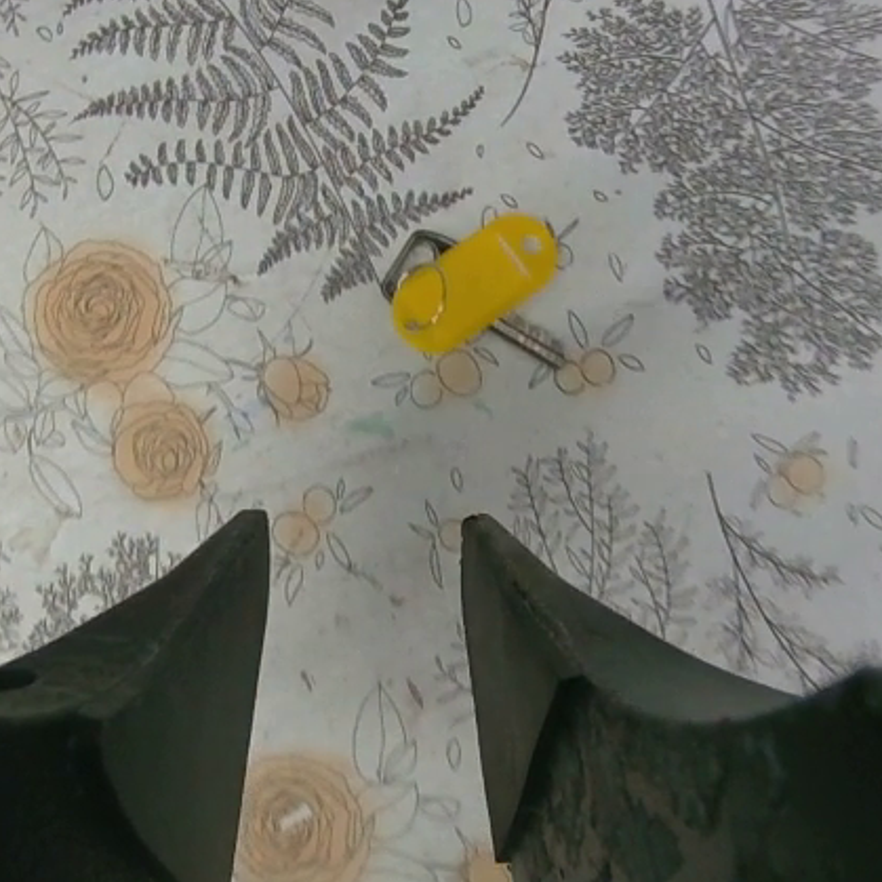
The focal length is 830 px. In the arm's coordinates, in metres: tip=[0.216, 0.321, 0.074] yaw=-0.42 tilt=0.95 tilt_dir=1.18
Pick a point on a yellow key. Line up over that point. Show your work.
Yellow key: pixel (451, 297)
Spot straight below the gripper: (377, 522)
Offset right in the picture ≈ 0.019 m
Offset up in the picture ≈ 0.057 m
Picture right, in the arm's axes = (cos(yaw), sin(yaw)) = (cos(-0.42), sin(-0.42)) = (0.913, -0.408)
Picture up, in the arm's axes = (-sin(yaw), cos(yaw)) = (0.408, 0.913)
Move = offset right × picture right + offset up × picture up = 0.019 × (0.913, -0.408) + 0.057 × (0.408, 0.913) = (0.041, 0.044) m
Target = tip + move = (0.216, 0.321) + (0.041, 0.044) = (0.257, 0.365) m
Distance to move = √(0.041² + 0.044²) = 0.060 m
Lined up before the move (within 0.02 m)? 0.060 ≥ 0.02, so no
